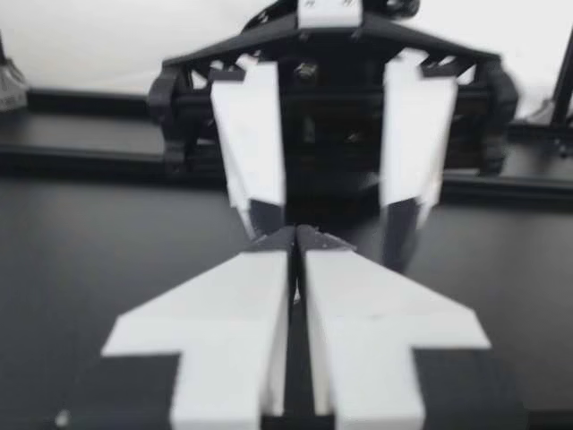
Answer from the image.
Q1. Nearer to camera: the spot at (551, 147), or the spot at (516, 296)? Answer in JSON.
A1. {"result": "spot at (516, 296)"}

Q2. How much further away from here is the spot at (73, 33) than the spot at (157, 271)? (in mm) Answer in JSON.
A2. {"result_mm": 307}

Q3. Distance between the spot at (157, 271) and the spot at (293, 194) please
(in mm) Answer in JSON.
A3. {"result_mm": 168}

